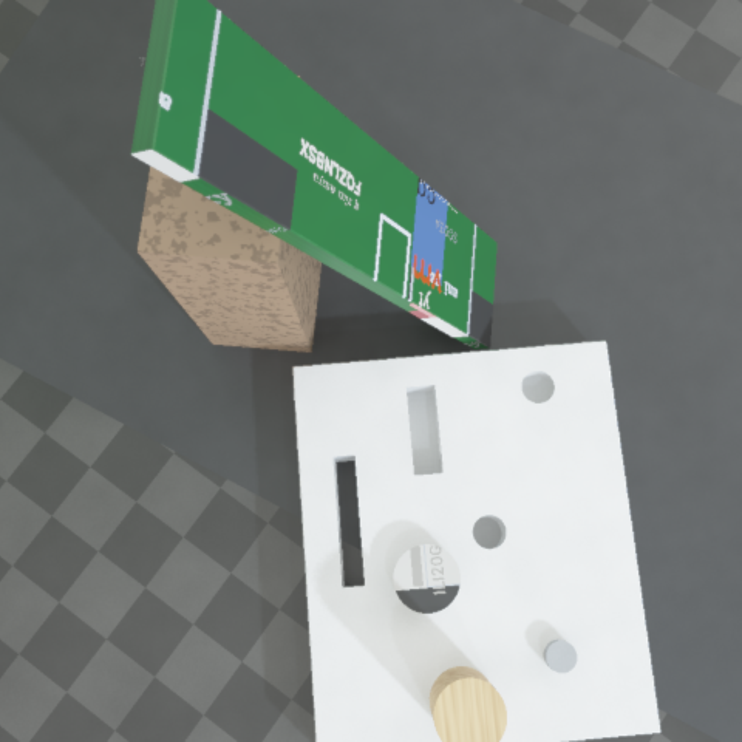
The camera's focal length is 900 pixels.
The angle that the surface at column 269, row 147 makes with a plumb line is 31 deg.
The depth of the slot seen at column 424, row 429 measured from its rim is 1.4 cm.
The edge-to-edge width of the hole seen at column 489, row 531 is 1.4 cm.
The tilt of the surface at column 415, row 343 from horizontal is 0 deg.
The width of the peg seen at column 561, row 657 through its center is 1.2 cm.
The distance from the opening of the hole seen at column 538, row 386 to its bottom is 1.0 cm.
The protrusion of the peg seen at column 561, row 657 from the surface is 0.7 cm.
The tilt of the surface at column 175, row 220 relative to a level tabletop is 0 deg.
